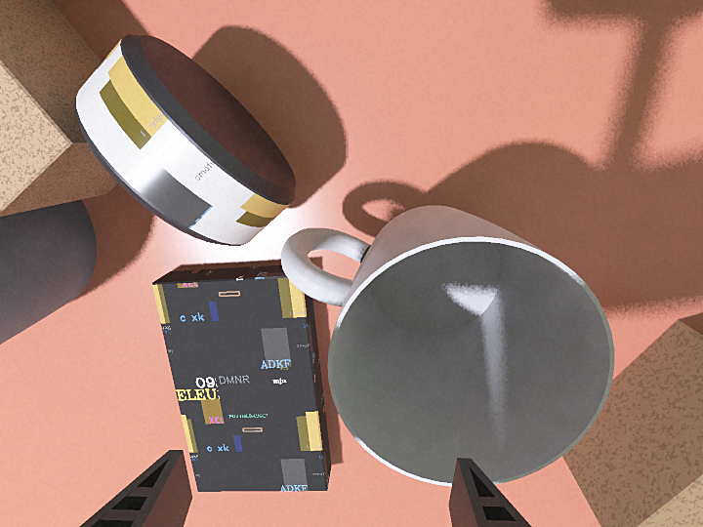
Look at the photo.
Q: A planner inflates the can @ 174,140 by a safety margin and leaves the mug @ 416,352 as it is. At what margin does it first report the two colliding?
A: 11 mm.
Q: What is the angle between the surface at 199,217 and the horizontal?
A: 36 deg.
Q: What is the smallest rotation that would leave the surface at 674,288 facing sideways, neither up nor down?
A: 90 deg.
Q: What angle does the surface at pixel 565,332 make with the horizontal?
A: 87 deg.
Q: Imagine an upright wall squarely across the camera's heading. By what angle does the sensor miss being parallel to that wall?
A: 73 deg.
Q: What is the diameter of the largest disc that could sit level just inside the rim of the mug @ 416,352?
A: 82 mm.
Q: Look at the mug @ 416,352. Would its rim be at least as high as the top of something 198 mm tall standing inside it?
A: Nope.
